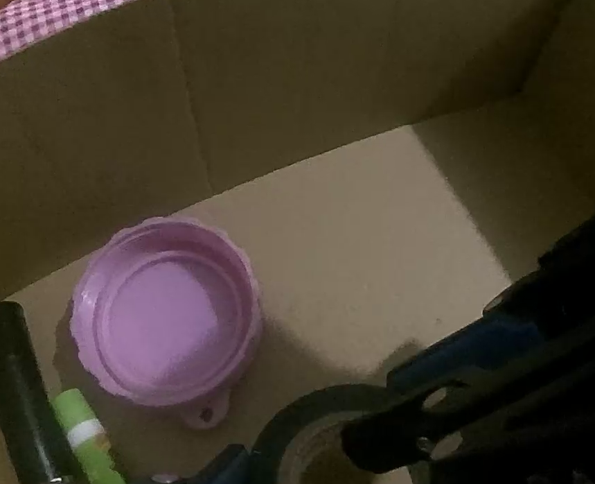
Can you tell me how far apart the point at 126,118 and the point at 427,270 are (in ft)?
0.42

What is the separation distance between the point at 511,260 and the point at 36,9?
28.9 cm

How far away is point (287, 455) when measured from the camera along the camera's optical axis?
130 mm

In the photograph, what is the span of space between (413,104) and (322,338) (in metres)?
0.11

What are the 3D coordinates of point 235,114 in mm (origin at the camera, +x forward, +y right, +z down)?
(178, -22, -45)

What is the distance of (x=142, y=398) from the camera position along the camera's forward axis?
16.3 centimetres

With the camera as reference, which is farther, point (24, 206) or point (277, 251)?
point (277, 251)

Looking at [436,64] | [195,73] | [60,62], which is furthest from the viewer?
[436,64]

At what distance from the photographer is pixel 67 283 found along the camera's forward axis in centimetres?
19.4

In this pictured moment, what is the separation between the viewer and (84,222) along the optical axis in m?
0.18

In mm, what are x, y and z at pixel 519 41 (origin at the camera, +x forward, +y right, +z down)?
(212, 99, -97)

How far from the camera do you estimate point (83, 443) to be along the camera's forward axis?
0.534ft

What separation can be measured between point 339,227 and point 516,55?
12.1 centimetres

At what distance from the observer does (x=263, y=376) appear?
0.611 feet

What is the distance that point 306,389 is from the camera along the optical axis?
0.605 feet

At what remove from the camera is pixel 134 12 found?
12.7 cm

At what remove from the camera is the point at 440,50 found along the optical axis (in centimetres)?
19.7

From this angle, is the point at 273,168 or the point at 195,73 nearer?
the point at 195,73

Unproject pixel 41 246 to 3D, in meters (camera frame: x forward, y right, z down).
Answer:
(0.179, -0.097, -0.002)

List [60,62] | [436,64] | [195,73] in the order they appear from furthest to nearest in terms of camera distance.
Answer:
[436,64] > [195,73] > [60,62]

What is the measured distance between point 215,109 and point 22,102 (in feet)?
0.22

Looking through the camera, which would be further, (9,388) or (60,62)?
(9,388)

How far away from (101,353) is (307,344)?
0.08 m
